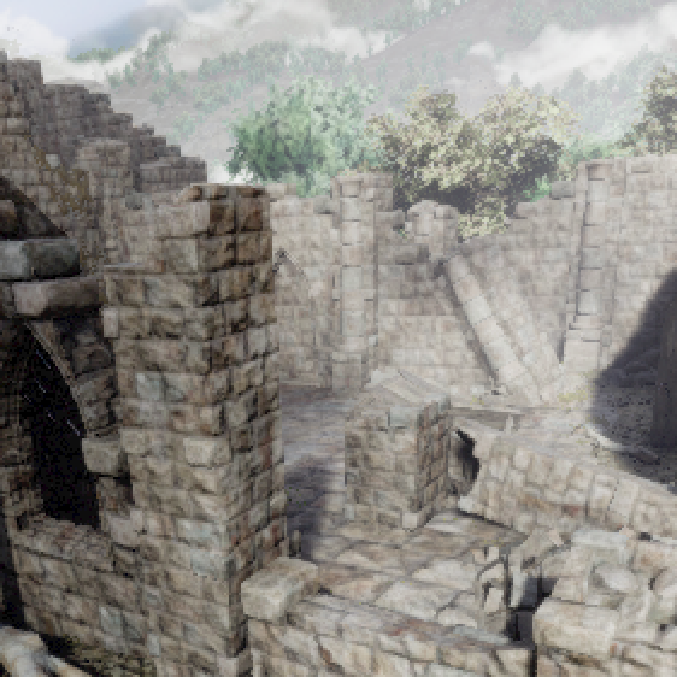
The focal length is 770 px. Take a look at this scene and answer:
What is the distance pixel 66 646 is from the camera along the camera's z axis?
1007 centimetres

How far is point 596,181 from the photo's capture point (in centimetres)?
2434

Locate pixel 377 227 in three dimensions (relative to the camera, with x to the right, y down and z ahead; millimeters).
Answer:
(947, -2878, 22741)

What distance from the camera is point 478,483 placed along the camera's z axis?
12858mm

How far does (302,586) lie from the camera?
337 inches

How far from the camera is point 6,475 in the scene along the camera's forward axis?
34.0 ft

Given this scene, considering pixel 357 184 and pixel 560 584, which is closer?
pixel 560 584

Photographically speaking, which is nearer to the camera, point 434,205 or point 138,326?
point 138,326

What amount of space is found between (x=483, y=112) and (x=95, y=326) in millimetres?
24299

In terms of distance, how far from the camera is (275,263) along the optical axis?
80.9ft

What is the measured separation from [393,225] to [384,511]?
11.4 m

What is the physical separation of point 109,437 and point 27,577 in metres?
2.99

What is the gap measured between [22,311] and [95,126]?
86.8ft

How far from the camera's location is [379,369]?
23178mm

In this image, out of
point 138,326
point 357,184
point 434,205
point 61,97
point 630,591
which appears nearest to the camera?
point 630,591

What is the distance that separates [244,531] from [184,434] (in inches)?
52.4

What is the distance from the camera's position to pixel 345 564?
1152cm

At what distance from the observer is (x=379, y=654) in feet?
25.3

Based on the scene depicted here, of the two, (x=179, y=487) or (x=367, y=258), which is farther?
(x=367, y=258)

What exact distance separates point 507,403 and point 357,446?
9.01 m

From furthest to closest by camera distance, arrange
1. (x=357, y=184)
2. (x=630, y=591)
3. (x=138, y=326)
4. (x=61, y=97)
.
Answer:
(x=61, y=97) > (x=357, y=184) > (x=138, y=326) > (x=630, y=591)

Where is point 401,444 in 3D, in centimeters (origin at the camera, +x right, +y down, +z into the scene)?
(97, 178, 1254)

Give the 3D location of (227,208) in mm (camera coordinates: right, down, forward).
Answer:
(-1154, -1241, 8075)
